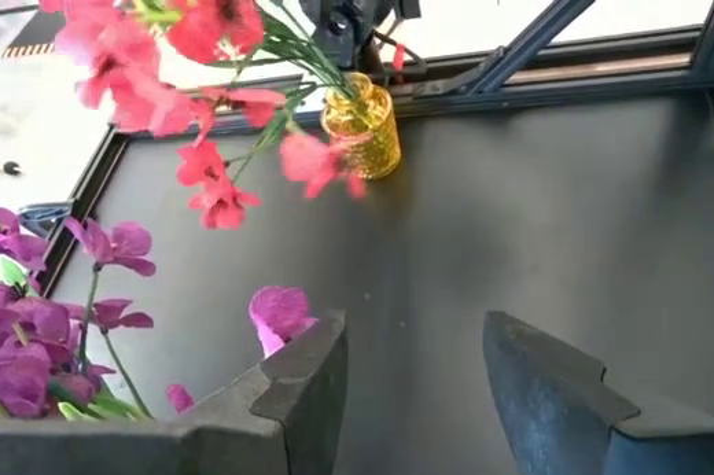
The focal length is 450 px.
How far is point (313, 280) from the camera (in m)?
0.440
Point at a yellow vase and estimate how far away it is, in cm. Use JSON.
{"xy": [353, 117], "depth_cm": 43.8}
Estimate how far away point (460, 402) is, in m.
0.346
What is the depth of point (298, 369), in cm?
7.3
